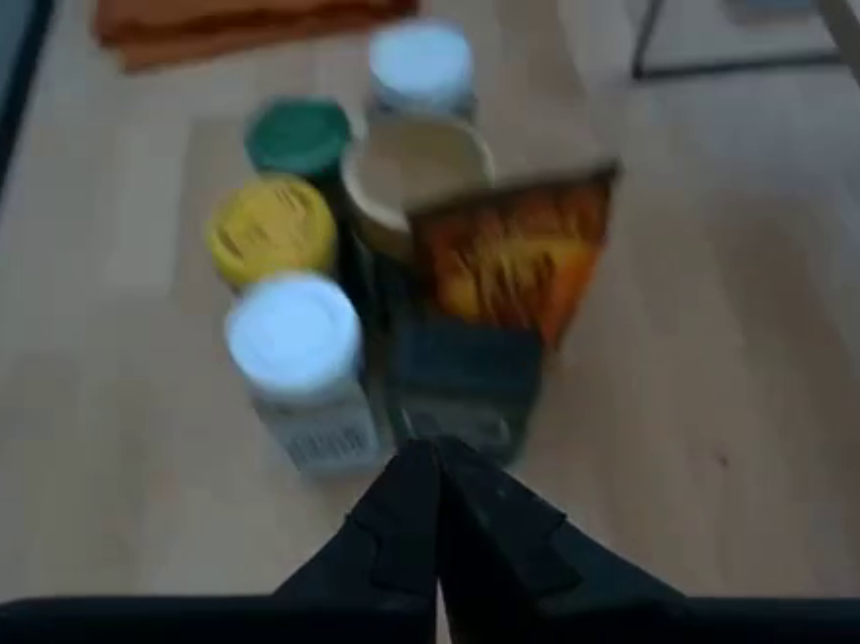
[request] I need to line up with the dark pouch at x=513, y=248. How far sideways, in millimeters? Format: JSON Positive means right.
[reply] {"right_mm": 44}
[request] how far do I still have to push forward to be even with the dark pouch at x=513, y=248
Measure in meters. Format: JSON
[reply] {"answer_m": 0.152}
